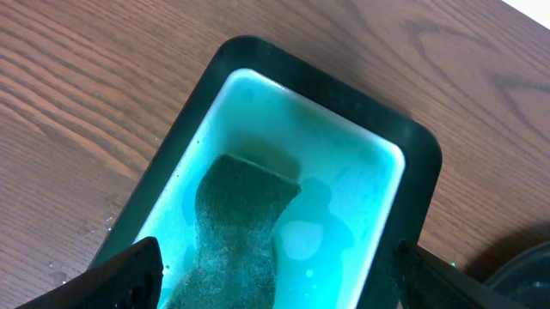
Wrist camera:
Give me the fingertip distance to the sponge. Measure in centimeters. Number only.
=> 9.3
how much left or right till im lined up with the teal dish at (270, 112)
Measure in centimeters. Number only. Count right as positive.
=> -0.5
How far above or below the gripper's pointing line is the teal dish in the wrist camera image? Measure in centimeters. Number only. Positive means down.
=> -0.2
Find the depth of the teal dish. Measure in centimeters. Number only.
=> 23.0
